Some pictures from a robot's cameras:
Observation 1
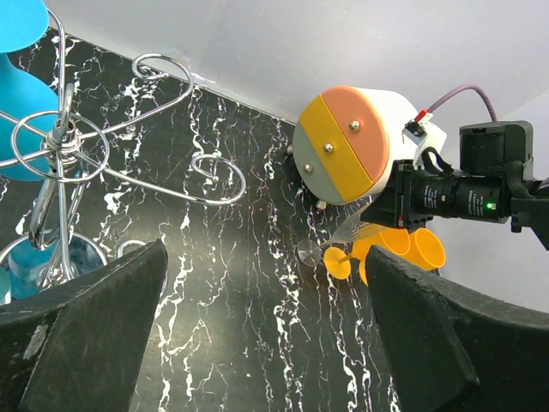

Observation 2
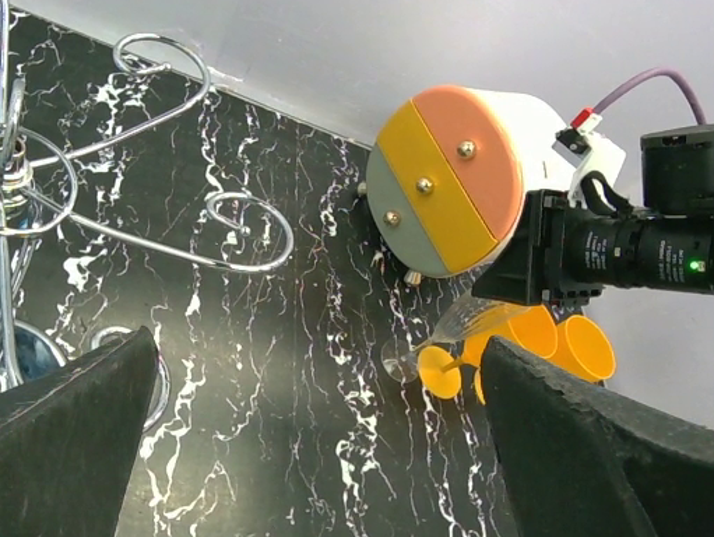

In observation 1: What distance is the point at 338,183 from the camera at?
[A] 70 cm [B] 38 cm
[A] 70 cm
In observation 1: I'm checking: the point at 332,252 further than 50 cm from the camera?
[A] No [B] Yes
[B] Yes
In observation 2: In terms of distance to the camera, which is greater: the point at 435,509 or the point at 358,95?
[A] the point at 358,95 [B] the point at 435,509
[A] the point at 358,95
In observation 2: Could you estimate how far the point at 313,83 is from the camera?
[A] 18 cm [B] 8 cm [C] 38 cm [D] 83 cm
[D] 83 cm
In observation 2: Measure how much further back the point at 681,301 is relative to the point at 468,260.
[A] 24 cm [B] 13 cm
[A] 24 cm
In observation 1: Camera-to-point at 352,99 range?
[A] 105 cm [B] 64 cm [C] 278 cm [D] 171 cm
[B] 64 cm
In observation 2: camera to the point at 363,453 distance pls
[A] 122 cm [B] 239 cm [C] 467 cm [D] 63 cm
[D] 63 cm
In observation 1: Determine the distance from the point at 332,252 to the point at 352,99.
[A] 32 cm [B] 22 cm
[A] 32 cm
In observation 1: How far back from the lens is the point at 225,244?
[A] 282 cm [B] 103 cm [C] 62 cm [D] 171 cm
[C] 62 cm
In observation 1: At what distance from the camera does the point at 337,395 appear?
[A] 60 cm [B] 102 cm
[A] 60 cm
